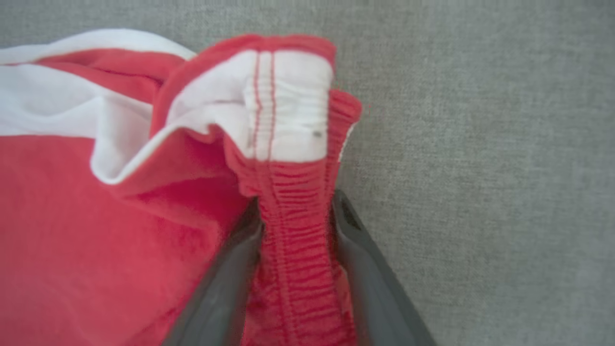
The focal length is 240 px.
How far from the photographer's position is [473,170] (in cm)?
8.6

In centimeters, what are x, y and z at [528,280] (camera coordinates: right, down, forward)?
(8.7, 3.6, 8.9)

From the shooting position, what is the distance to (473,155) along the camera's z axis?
8.5 cm

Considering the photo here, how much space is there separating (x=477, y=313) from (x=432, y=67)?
3.90 inches

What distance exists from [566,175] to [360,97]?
81mm

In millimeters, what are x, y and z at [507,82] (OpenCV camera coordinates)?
(70, -38, 81)

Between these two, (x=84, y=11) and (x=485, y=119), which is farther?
(x=84, y=11)

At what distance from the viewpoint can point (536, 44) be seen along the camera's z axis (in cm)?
7.7

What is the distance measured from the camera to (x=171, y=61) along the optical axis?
0.090 metres

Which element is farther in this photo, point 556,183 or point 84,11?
point 84,11

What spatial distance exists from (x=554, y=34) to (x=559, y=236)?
7.3 centimetres

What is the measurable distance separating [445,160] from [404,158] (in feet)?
0.049

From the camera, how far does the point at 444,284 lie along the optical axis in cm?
9.4

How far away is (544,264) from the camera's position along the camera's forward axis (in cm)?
8.7

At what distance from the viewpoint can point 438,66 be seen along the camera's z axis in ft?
0.273

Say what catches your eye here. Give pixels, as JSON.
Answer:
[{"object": "bunched red elastic waistband", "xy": [292, 250]}]

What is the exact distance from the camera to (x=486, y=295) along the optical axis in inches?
3.64
